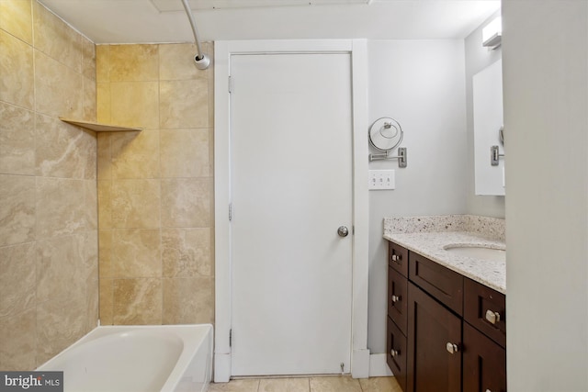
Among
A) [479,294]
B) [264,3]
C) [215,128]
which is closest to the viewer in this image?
[479,294]

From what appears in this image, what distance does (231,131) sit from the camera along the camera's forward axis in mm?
1574

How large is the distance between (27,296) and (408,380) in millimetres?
1899

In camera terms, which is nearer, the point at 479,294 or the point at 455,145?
the point at 479,294

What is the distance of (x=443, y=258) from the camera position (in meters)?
1.01

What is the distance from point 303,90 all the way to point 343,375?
1.82m

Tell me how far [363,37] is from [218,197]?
1.35 metres

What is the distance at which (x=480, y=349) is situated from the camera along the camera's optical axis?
823 mm

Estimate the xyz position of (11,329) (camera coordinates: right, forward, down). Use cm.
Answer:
(-123, 109, 58)

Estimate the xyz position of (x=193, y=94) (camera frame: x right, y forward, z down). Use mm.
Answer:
(-633, 1572, -641)

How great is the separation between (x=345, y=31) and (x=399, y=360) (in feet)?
6.37

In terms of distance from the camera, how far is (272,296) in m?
1.58

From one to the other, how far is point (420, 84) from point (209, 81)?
1.35 meters

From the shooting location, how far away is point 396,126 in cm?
159

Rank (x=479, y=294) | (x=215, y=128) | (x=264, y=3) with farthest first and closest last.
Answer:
(x=215, y=128), (x=264, y=3), (x=479, y=294)

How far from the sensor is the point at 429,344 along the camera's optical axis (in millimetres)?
1126

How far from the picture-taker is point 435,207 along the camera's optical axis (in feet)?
5.32

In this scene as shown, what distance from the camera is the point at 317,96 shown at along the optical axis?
1.58 meters

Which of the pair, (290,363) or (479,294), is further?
(290,363)

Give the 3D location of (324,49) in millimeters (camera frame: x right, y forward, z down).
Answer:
(192, 1562, -919)

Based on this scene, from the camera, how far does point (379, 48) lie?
160cm

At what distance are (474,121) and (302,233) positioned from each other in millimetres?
1274

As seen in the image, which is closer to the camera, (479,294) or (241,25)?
(479,294)
